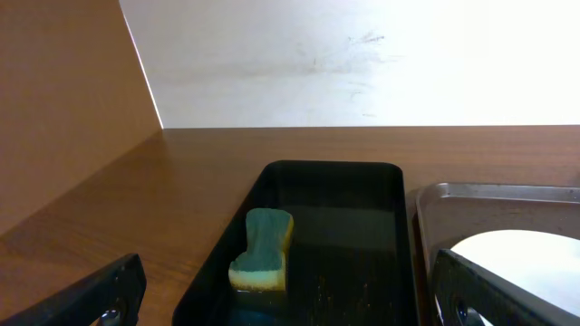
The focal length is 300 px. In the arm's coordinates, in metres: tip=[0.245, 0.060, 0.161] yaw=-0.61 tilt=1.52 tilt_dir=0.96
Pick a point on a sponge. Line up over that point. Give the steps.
Sponge: at (256, 273)
Where the gripper would land: below the picture
Offset right in the picture ≈ -0.047 m
Offset up in the picture ≈ 0.125 m
Picture right, in the arm's axes = (cos(yaw), sin(yaw)) = (cos(-0.61), sin(-0.61)) = (0.820, -0.573)
Picture up, in the arm's axes = (-sin(yaw), cos(yaw)) = (0.573, 0.820)
Move = offset right × picture right + offset up × picture up = -0.047 × (0.820, -0.573) + 0.125 × (0.573, 0.820) = (0.033, 0.129) m
Target = tip + move = (0.245, 0.060) + (0.033, 0.129) = (0.278, 0.189) m
Length of the move = √(0.033² + 0.129²) = 0.133 m
Lined up already (within 0.02 m)? 0.133 ≥ 0.02, so no
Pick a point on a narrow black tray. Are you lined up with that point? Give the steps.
Narrow black tray: at (351, 286)
Where the gripper would land: below the picture
Offset right in the picture ≈ 0.041 m
Offset up in the picture ≈ 0.124 m
Picture right, in the arm's axes = (cos(yaw), sin(yaw)) = (cos(-0.61), sin(-0.61)) = (0.820, -0.573)
Picture up, in the arm's axes = (-sin(yaw), cos(yaw)) = (0.573, 0.820)
Move = offset right × picture right + offset up × picture up = 0.041 × (0.820, -0.573) + 0.124 × (0.573, 0.820) = (0.105, 0.078) m
Target = tip + move = (0.245, 0.060) + (0.105, 0.078) = (0.350, 0.138) m
Length of the move = √(0.105² + 0.078²) = 0.131 m
Lined up (within 0.02 m)? 0.131 ≥ 0.02, so no
